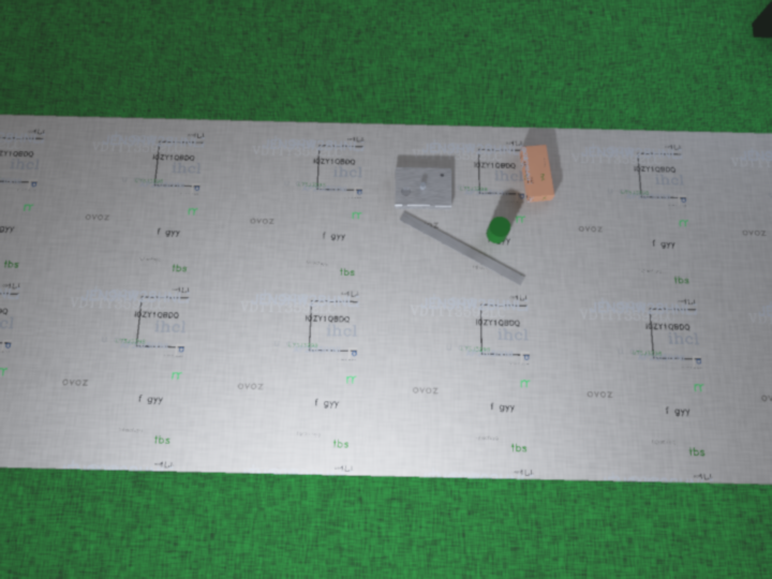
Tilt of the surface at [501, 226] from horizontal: 0 deg
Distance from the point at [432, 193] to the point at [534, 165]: 0.162 metres
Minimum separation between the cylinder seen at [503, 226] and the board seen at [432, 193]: 0.063 metres
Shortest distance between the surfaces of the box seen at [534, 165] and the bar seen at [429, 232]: 0.109 metres
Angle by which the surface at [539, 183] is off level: 0 deg
